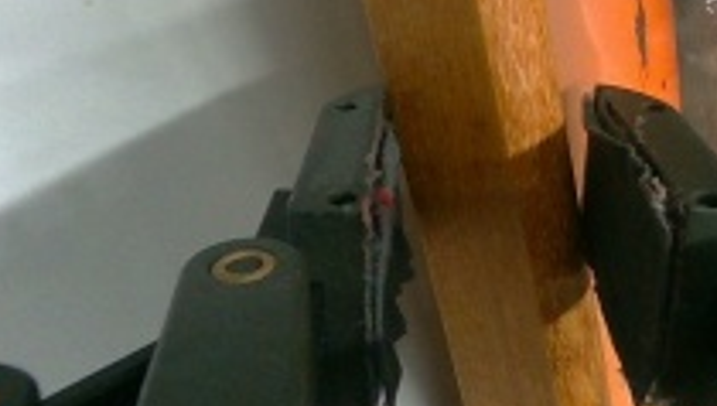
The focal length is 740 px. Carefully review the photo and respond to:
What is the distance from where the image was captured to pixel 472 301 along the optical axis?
0.334 feet

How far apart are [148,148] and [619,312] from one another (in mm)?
81

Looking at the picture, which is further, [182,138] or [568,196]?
[182,138]

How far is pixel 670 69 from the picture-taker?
142mm

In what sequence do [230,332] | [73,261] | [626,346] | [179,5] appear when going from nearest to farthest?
[230,332], [626,346], [73,261], [179,5]

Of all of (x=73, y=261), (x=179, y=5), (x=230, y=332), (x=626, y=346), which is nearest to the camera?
(x=230, y=332)

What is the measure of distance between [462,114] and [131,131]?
64 millimetres

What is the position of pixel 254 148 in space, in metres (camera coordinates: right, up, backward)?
(-0.019, 0.010, -0.138)

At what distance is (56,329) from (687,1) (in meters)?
0.127

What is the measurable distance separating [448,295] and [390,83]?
3.1 cm

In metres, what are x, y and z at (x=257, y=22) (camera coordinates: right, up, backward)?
(-0.020, 0.036, -0.146)

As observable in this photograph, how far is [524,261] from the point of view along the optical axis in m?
0.093

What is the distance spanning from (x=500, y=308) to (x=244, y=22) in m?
0.078

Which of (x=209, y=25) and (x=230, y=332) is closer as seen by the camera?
(x=230, y=332)

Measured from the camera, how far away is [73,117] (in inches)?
4.84

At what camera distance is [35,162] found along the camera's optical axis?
118 millimetres

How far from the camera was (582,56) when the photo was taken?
109 millimetres

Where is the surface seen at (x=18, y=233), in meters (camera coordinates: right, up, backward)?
(-0.050, -0.004, -0.115)

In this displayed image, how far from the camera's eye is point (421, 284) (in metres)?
0.142

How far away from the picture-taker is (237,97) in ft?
0.456

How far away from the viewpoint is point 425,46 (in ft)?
0.287

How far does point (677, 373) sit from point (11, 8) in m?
0.112

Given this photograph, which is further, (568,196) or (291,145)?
(291,145)
